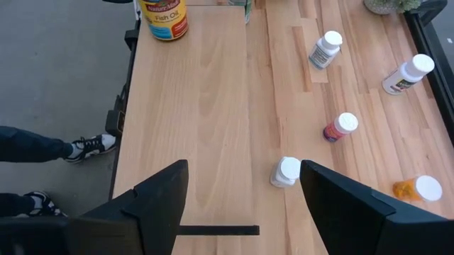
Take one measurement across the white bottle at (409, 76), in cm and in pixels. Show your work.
Actual size ≈ 5.1 cm
Endpoints: (401, 64), (414, 84)
Apparent size = √((414 - 401)² + (84 - 64)²) = 24 px
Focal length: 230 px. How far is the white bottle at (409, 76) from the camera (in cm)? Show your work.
Depth = focal length × actual size / apparent size = 230 × 5.1 / 24 = 48.9 cm
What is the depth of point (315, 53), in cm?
55.1
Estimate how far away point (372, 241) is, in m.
0.062
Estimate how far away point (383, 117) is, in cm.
53.1
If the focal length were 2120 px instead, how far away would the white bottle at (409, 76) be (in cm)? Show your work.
Depth = focal length × actual size / apparent size = 2120 × 5.1 / 24 = 450.5 cm
